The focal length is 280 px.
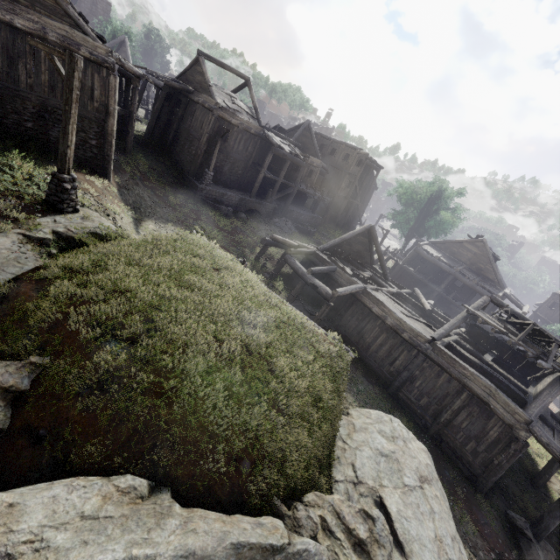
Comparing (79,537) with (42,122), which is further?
(42,122)

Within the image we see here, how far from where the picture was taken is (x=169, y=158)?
84.8ft

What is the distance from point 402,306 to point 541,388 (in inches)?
300

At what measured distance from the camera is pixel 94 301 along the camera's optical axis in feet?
21.9

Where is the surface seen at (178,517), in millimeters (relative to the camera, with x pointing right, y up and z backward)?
(-1594, -3715, -4379)

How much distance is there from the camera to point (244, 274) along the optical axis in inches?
420

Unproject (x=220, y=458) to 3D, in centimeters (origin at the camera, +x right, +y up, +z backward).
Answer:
(-114, -339, -534)

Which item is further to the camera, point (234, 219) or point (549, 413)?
point (234, 219)

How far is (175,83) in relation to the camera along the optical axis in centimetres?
2331

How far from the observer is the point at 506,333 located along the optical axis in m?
13.6

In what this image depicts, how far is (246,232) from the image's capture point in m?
23.4

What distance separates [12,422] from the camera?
494 cm

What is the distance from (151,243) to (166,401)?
550 cm

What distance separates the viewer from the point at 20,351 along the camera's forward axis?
555cm

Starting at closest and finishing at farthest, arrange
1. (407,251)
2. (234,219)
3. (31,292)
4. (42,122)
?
(31,292)
(42,122)
(234,219)
(407,251)

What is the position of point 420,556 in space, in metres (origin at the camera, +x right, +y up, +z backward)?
(3.62, -7.12, -7.22)

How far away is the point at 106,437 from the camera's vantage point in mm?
5098

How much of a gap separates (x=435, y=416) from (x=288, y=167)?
83.3 ft

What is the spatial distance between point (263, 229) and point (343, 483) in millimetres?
20615

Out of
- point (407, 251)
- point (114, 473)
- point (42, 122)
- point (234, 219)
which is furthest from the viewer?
point (407, 251)

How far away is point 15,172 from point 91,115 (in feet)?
17.7

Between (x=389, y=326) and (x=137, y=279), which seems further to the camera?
(x=389, y=326)

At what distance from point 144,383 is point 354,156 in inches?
1398
